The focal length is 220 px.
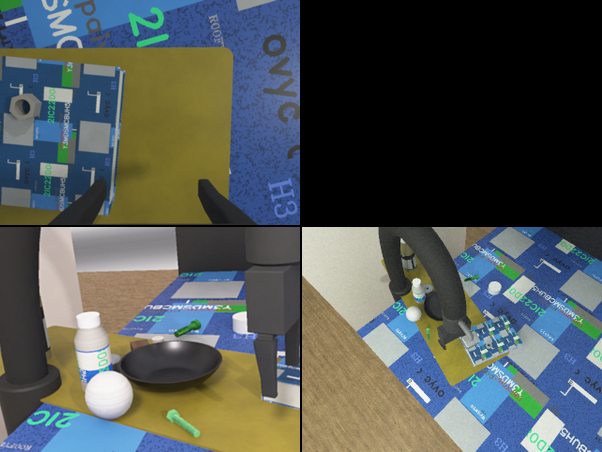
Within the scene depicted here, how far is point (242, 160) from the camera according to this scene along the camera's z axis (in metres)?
0.219

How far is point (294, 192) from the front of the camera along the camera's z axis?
0.221m

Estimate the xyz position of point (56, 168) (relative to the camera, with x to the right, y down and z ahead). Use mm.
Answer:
(-81, 48, 188)

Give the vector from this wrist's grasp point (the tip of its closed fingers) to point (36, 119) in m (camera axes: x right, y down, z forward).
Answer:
(-0.097, -0.051, 0.019)

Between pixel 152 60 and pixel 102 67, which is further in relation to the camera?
pixel 152 60

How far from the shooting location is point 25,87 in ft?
0.597

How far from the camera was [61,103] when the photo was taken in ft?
0.600

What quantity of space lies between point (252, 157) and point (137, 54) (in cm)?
15.2

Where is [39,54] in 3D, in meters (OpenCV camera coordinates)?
(-0.106, -0.055, 0.210)

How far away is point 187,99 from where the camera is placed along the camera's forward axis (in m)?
0.211

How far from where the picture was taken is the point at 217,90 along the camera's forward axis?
210mm

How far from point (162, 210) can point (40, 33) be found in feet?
0.694

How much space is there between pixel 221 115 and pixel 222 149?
0.033 m

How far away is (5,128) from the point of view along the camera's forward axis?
0.610 feet

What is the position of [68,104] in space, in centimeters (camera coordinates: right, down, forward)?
(-6.8, -0.6, 18.3)

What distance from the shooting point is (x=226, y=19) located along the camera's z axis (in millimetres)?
206

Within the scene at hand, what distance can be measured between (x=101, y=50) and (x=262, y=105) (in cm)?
16.4

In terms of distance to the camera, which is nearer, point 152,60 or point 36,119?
point 36,119

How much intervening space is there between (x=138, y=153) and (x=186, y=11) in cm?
14.4

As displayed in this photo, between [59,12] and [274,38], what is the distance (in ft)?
0.673

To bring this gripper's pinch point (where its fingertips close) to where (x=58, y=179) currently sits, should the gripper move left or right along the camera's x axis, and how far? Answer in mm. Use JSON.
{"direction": "left", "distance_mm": 80}

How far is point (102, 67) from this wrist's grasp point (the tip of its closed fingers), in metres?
0.103

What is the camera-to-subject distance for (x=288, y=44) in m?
0.207

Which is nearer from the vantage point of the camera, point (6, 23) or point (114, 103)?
point (114, 103)
